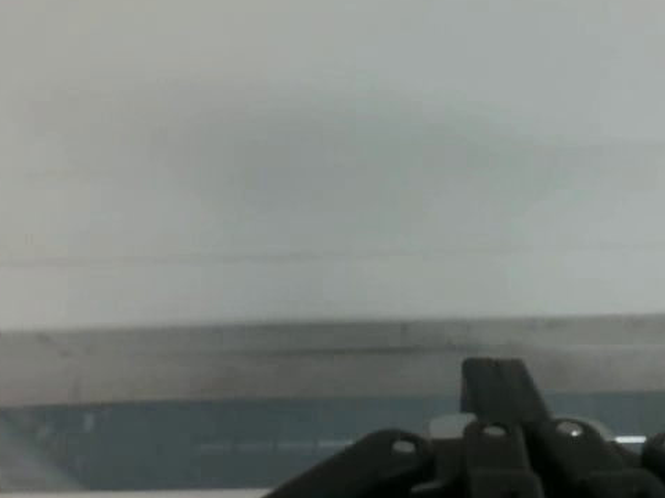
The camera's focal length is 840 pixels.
Roughly how far is the spot at (618, 147) from the spot at (477, 237) in the actual scene?
Options: 0.023 metres | 0.051 metres | 0.011 metres | 0.110 metres
=> 0.051 metres
Estimate the distance between the camera and the spot at (477, 237).
Options: 0.155 metres | 0.230 metres
=> 0.230 metres
Range to the spot at (646, 169)?
Options: 0.236 metres | 0.353 metres
=> 0.236 metres
